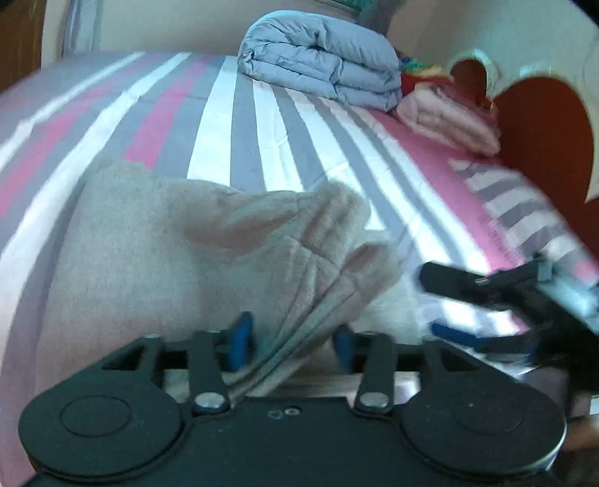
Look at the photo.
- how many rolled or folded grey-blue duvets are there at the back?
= just one
- What's the spatial distance between the folded grey-blue duvet at (325, 63) and the spot at pixel (265, 126) in mm? Just the number.
= 415
- how far the pink folded blanket at (445, 116) from the bed sheet at (261, 124)
Use mm. Just the number.
= 682
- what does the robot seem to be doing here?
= it looks like it's folding a piece of beige clothing.
- Could you check which is nearer to the camera, the pink folded blanket at (445, 116) or the spot at pixel (265, 126)?
= spot at pixel (265, 126)
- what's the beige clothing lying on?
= a bed with a striped sheet
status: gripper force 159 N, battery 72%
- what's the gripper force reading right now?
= 159 N
